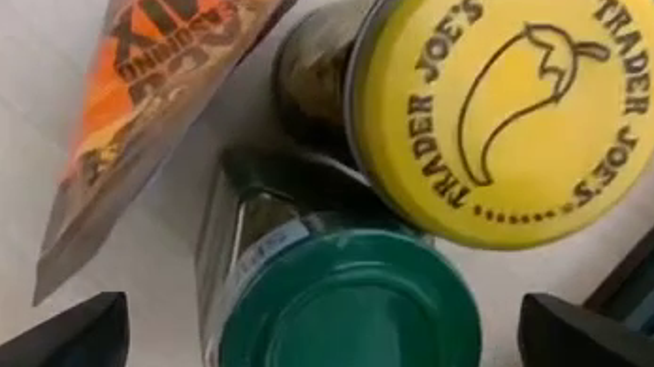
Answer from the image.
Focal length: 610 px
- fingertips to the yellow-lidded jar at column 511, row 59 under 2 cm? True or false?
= False.
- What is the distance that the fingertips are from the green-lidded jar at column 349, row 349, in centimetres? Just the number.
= 1.4
